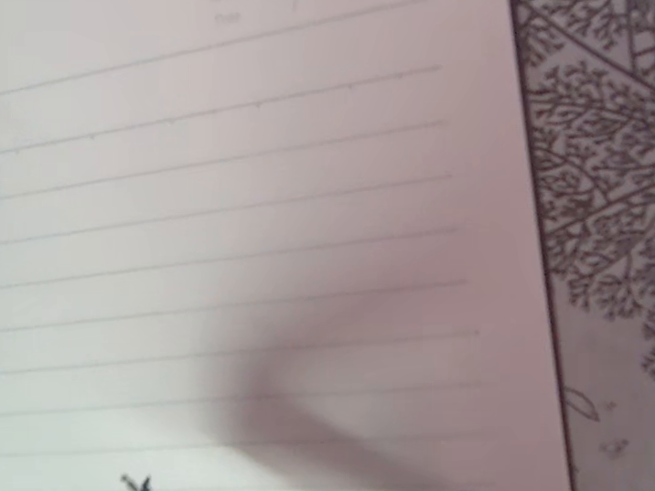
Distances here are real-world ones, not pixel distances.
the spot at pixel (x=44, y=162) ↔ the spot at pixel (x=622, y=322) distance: 103 mm
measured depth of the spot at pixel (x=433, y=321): 108 mm
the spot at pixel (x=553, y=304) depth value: 105 mm
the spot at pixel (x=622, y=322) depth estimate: 104 mm
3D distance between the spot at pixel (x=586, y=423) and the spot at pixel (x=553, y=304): 20 mm
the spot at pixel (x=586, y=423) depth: 108 mm
